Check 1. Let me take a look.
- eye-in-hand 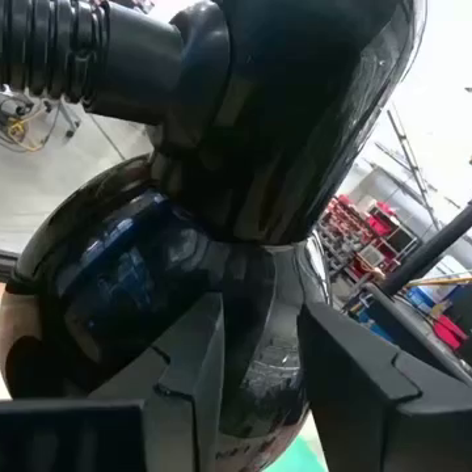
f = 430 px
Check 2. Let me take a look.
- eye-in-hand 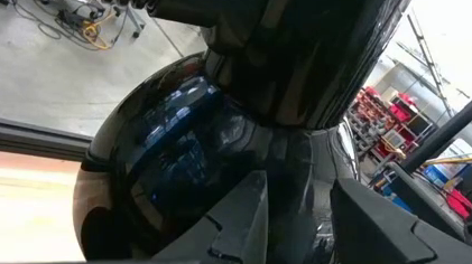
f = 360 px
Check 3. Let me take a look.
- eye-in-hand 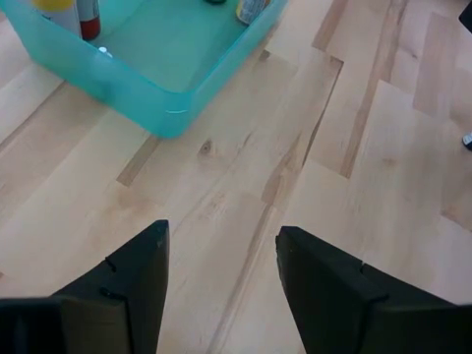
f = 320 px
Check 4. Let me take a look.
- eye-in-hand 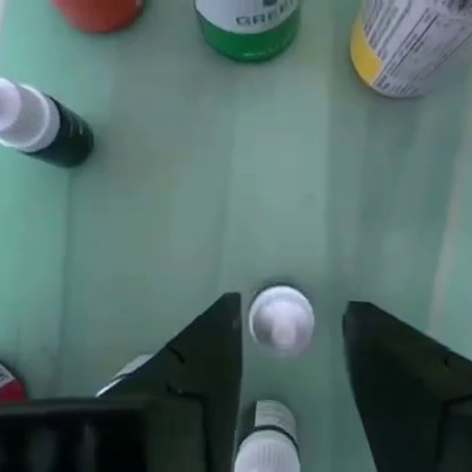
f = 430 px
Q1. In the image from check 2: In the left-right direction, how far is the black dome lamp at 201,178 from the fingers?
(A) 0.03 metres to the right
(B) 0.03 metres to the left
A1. B

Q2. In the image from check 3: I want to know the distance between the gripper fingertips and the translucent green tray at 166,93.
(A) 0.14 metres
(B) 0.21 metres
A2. A

